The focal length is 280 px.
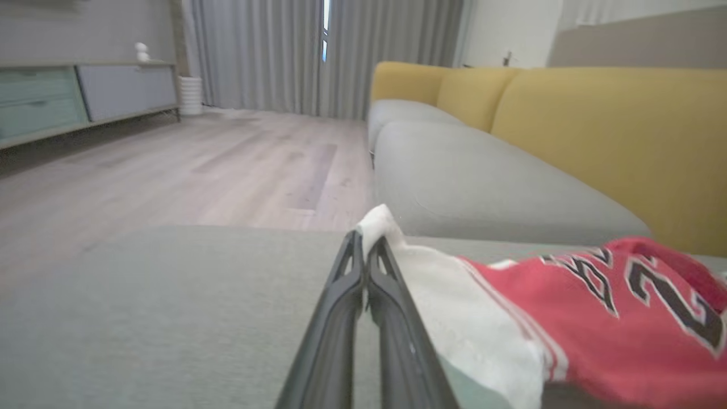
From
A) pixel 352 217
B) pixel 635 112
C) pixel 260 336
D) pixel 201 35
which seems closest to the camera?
pixel 260 336

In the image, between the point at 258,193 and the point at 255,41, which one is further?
the point at 255,41

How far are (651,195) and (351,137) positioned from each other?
219.4 cm

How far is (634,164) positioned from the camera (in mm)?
689

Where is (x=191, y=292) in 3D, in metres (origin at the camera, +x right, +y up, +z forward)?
(-0.159, -0.069, 0.253)

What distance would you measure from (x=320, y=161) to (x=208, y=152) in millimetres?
729

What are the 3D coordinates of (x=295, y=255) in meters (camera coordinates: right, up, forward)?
(-0.079, -0.043, 0.321)

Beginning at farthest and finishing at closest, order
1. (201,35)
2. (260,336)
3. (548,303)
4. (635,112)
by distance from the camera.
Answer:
(201,35)
(635,112)
(260,336)
(548,303)

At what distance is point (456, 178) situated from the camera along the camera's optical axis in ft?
2.168

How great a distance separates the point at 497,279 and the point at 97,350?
291 millimetres

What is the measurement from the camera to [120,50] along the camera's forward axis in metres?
2.104

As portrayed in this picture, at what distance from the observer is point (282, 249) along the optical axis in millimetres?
332

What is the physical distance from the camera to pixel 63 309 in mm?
229

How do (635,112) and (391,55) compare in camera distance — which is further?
(391,55)

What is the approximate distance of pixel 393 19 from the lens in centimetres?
301.9

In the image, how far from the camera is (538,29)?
163.0 centimetres

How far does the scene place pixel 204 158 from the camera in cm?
169.8

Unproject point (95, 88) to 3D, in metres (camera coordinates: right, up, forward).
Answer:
(-1.609, 0.775, 1.579)

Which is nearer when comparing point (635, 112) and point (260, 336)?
point (260, 336)

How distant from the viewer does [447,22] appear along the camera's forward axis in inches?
119.67

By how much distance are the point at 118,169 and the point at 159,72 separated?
3.813 feet

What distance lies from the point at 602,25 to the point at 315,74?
2.770m

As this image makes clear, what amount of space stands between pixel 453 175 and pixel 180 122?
8.921 ft
